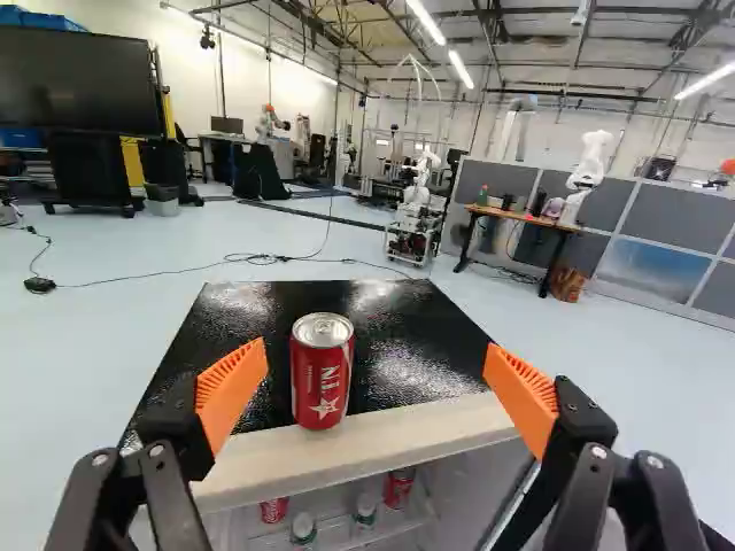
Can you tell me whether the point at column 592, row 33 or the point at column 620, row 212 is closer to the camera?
The point at column 620, row 212 is nearer.
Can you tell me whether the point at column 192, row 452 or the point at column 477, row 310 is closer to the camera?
The point at column 192, row 452 is nearer.
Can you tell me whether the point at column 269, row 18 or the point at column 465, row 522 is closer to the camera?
The point at column 465, row 522 is nearer.
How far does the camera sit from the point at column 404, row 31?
The point at column 404, row 31 sits about 611 centimetres away.
